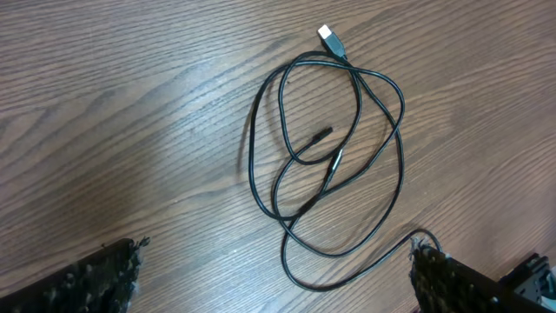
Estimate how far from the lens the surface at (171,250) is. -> 0.296m
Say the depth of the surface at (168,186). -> 0.289m
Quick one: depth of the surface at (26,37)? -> 0.238m
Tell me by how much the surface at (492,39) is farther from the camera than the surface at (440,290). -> 0.352m
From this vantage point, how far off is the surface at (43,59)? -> 0.244m
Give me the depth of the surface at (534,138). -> 0.492m
